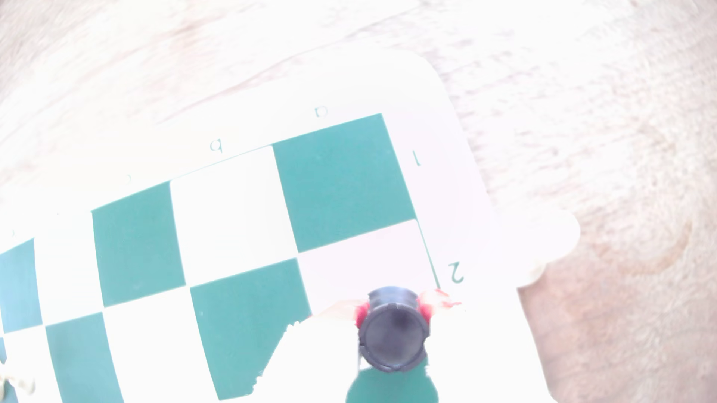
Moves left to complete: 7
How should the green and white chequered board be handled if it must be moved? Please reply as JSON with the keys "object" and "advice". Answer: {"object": "green and white chequered board", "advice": "Clear anything standing on it first, then lift it by its edges and keep it level."}
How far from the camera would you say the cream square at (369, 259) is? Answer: 5.3 in
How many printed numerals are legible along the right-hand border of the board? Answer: Two numerals are legible along that border.
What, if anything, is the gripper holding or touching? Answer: The gripper is holding a dark, round piece between its fingertips.
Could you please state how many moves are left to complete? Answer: 7 moves
